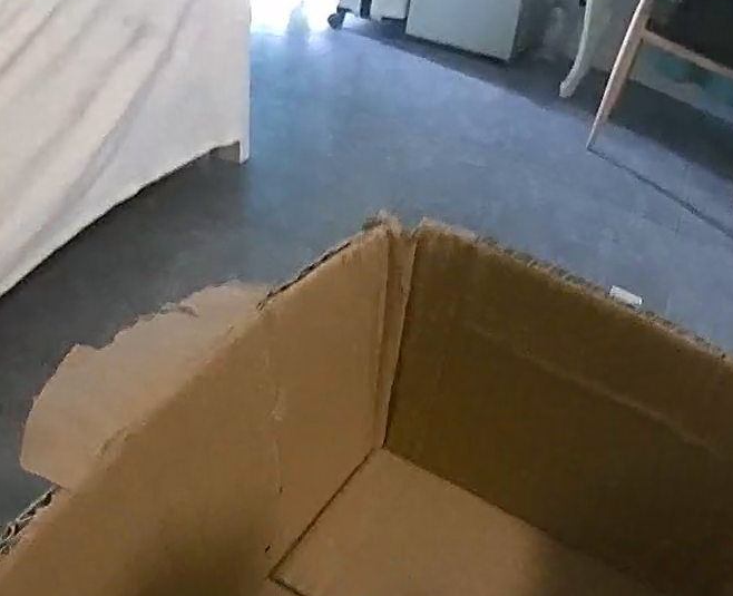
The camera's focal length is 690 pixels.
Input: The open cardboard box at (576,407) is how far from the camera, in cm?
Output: 29.1 cm.
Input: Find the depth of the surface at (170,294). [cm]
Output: 118.3 cm.
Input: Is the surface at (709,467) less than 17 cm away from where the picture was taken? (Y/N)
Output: N.
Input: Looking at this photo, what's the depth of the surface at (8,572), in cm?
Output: 14.9 cm.
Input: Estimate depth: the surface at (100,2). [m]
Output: 0.953 m.
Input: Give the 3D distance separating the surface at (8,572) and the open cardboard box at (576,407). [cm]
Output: 23.5 cm.
